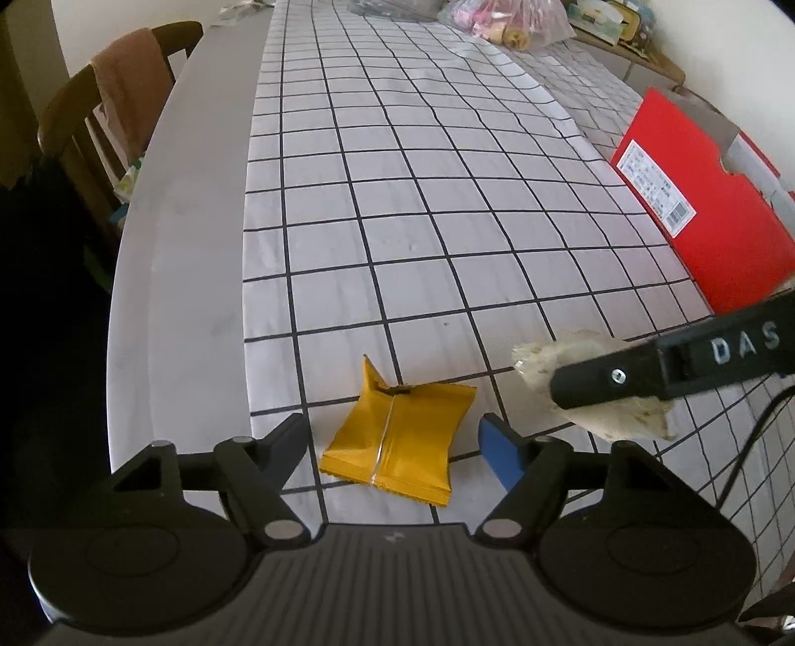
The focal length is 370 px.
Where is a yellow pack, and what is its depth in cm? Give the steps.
Position in the image: (397, 442)
Endpoints: (347, 416), (451, 446)
Size in pixels = √((451 - 347)² + (446 - 416)²) = 108 px
Real size ≈ 4.5 cm
Distance from the camera = focal length · real size / size in pixels = 370 · 4.5 / 108 = 15.4 cm
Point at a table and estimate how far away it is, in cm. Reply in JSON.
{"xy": [174, 248], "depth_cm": 20.2}
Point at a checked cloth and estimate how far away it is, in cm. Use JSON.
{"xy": [423, 198], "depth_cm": 24.4}
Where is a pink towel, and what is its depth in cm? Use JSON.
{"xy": [129, 84], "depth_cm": 41.6}
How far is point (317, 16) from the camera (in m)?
0.477
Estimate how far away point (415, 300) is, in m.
0.202
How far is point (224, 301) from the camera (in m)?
0.188
